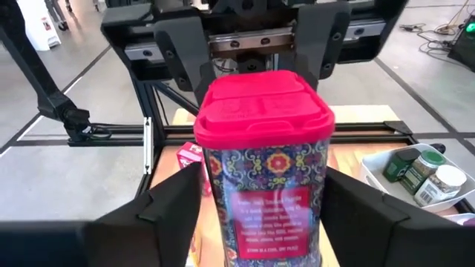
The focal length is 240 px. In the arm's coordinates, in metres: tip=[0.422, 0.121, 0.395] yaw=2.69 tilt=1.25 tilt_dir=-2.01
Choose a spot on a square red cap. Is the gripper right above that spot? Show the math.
Square red cap: at (264, 110)
Spot straight below the gripper: (259, 172)
Error right in the picture: about 0.001 m
Error up in the picture: about -0.009 m (measured parallel to the ground, though from here the point appears above the landing spot)
Picture right, in the arm's axes = (cos(yaw), sin(yaw)) = (cos(2.69), sin(2.69)) = (-0.900, 0.436)
Picture up, in the arm's axes = (-sin(yaw), cos(yaw)) = (-0.436, -0.900)
Move = error right * picture right + error up * picture up = 0.001 * (-0.900, 0.436) + (-0.009) * (-0.436, -0.900) = (0.003, 0.009) m
Goal = tip + move = (0.422, 0.121) + (0.003, 0.009) = (0.425, 0.130) m
Distance to move = sqrt(0.003^2 + 0.009^2) = 0.009 m
Lined up (within 0.02 m)? 0.009 < 0.02, so yes
